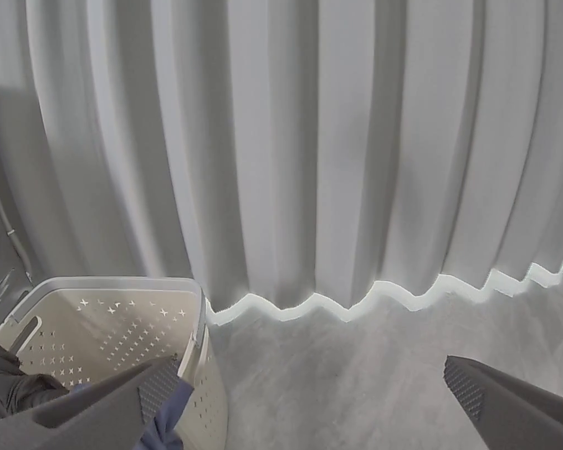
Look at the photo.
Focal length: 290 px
### Pick the nearer of the spot at pixel <499, 119> and the spot at pixel <116, 293>.
spot at pixel <116, 293>

### Pick the nearer of the spot at pixel <133, 43> and the spot at pixel <76, 156>.
spot at pixel <133, 43>

### I'd like the distance from the camera to the spot at pixel <76, 249>. Report lengths in cm. Leave out the unit.
79

### Say how far the spot at pixel <116, 293> is from the spot at pixel <533, 236>. Report lengths in cm. Leave out the unit.
120

### Looking at this photo, what's the depth of the spot at pixel <533, 236> (cm)? Leave out the unit.
77

### Give the depth of the spot at pixel <388, 161> relative to the camera. Report lengths in cm. Leave out the unit.
72

### In the actual world, the spot at pixel <499, 119> is how far from the spot at pixel <76, 249> (cm)? Leave out the unit.
129

